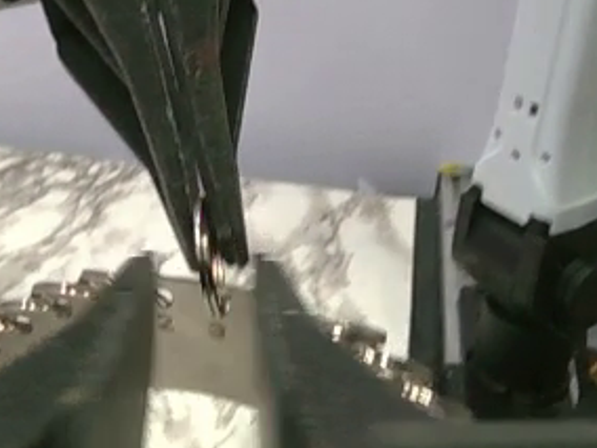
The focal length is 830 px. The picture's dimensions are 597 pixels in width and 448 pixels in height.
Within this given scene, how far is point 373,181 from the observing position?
86.5 cm

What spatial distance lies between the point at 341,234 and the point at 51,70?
0.36m

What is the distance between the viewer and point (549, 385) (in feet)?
1.81

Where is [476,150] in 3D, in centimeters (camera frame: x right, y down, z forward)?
(17.6, -7.4, 83.5)

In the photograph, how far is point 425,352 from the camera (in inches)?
23.95

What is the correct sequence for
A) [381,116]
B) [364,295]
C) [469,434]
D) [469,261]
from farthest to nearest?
[381,116] > [364,295] > [469,261] > [469,434]

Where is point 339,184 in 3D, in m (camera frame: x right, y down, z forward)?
(0.042, -0.043, 0.870)

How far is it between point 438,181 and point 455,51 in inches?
5.29

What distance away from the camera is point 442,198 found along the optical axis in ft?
2.64

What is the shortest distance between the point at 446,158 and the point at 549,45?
40.8cm

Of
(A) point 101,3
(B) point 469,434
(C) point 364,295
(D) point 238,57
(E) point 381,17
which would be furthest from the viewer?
(E) point 381,17

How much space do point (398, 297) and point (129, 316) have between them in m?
0.56

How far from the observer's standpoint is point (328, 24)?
78.4 centimetres

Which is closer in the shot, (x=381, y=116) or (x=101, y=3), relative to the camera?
(x=101, y=3)

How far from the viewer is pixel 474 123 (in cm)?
81.9

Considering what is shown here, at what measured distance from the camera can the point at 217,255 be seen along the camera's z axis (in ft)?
0.53

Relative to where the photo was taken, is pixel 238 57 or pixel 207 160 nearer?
pixel 207 160

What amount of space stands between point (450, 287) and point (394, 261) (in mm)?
52

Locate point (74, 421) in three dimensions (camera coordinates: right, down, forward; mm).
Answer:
(-22, 20, 81)

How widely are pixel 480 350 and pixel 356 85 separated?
337mm

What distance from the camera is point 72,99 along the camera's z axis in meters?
0.86

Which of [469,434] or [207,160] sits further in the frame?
[207,160]

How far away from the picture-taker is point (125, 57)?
152mm
